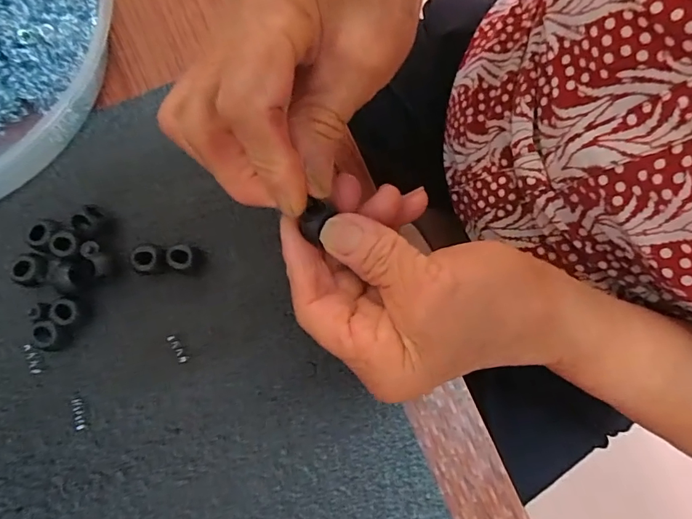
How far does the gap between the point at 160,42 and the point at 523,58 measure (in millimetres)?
233

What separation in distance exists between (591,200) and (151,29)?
281 millimetres

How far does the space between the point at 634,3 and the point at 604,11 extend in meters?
0.015

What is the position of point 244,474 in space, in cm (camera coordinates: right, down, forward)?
(-5.3, 11.2, 24.0)

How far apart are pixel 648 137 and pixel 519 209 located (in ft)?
0.318

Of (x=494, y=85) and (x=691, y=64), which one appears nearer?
(x=691, y=64)

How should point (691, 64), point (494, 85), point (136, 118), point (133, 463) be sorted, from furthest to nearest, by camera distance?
point (494, 85), point (136, 118), point (133, 463), point (691, 64)

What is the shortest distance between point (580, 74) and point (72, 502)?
34.9cm

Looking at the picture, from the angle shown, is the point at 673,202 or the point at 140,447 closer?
the point at 673,202

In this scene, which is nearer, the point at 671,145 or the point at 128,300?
the point at 671,145

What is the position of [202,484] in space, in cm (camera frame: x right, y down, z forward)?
(-7.5, 11.8, 23.9)

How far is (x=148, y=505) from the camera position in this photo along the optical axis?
23.7 centimetres

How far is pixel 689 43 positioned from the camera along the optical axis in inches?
7.54

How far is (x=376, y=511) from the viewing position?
0.237m

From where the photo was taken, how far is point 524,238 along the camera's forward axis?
1.030 feet

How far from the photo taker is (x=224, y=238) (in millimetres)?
261

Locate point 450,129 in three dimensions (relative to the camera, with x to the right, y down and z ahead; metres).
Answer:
(0.082, -0.102, 0.358)

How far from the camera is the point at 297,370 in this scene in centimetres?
24.9

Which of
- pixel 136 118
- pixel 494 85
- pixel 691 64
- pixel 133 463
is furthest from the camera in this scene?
pixel 494 85

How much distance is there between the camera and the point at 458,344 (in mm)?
169

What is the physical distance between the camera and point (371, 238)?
0.189m

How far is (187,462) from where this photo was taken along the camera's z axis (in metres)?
0.241

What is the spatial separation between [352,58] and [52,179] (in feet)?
0.650
